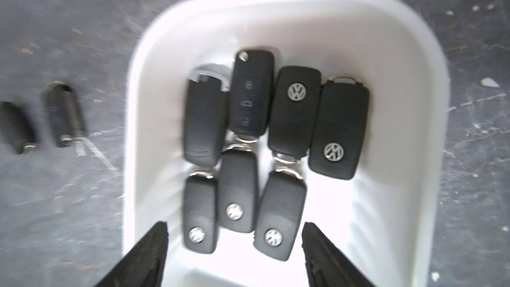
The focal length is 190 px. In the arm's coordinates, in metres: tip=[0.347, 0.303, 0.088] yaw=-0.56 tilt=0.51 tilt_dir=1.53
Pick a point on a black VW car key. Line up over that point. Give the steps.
Black VW car key: pixel (206, 102)
Where the gripper would land: (259, 187)
Offset right in the image ≈ -0.043 m
Offset up in the image ≈ 0.063 m
Image right, in the arm's axes = (cos(yaw), sin(yaw)) = (cos(-0.56), sin(-0.56)) = (0.847, -0.531)
Image up, in the arm's axes = (-sin(yaw), cos(yaw)) = (0.531, 0.847)
Move = offset right × image right + offset up × image up = -0.043 × (0.847, -0.531) + 0.063 × (0.531, 0.847) = (-0.003, 0.076) m
Goal = tip + move = (0.347, 0.303) + (-0.003, 0.076) = (0.344, 0.379) m
Length of the move = √((-0.003)² + 0.076²) = 0.076 m
Already lined up (within 0.02 m)? 0.076 ≥ 0.02, so no
